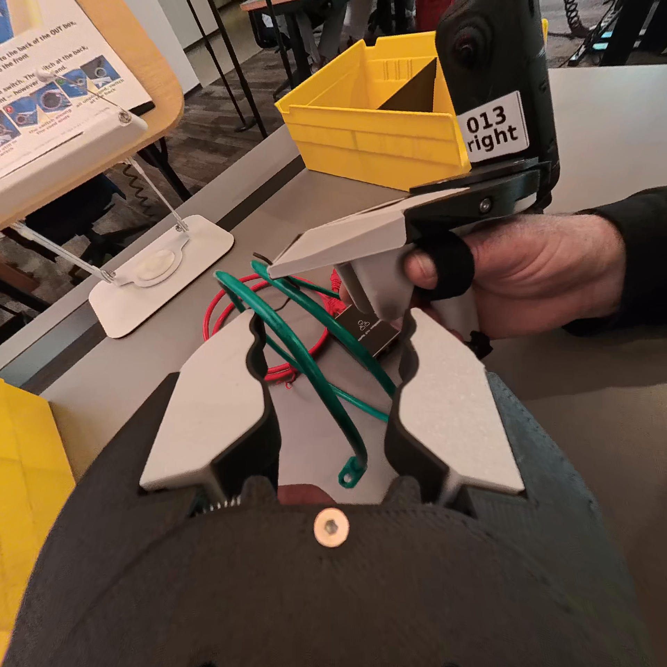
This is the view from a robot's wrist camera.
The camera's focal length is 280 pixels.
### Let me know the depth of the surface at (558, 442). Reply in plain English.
The surface at (558, 442) has a depth from the camera of 7.9 in.

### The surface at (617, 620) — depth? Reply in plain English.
The photo places the surface at (617, 620) at a depth of 1.7 in.

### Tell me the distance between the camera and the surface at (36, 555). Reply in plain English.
The distance between the lens and the surface at (36, 555) is 7.7 in.

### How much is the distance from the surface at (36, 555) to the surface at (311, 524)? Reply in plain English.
The vector from the surface at (36, 555) to the surface at (311, 524) has a length of 11.0 in.

